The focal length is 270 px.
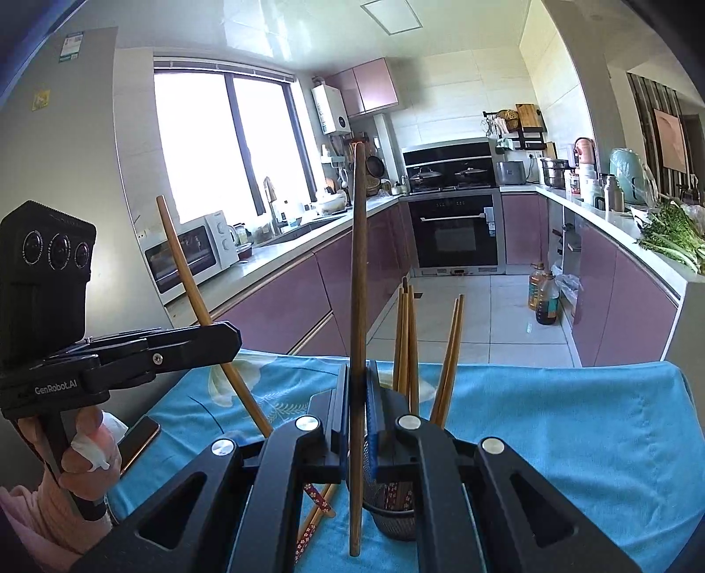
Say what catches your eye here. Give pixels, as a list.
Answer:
- phone [137, 441]
- black mesh holder [392, 516]

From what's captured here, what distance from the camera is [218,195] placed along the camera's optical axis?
57.60 inches

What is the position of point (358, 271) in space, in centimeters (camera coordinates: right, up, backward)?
(0.2, 1.4, -11.3)

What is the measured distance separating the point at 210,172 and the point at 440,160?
203.6 centimetres

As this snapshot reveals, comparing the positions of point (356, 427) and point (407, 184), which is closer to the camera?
point (356, 427)

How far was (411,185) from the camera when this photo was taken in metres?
2.35

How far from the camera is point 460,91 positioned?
6.280 feet

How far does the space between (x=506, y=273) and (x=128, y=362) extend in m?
2.55

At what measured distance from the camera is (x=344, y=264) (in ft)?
4.85

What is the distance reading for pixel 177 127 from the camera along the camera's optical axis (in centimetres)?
109.3

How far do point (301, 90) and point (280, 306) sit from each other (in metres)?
2.16

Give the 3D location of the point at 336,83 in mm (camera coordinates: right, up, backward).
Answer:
(-183, 2317, -2126)

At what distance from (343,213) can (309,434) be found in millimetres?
2016

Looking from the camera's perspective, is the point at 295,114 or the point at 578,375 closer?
the point at 578,375

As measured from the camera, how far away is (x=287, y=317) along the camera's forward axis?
107.9cm

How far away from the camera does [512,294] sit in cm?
186.8

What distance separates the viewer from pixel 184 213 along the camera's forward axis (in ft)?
4.11

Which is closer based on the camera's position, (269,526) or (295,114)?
(269,526)
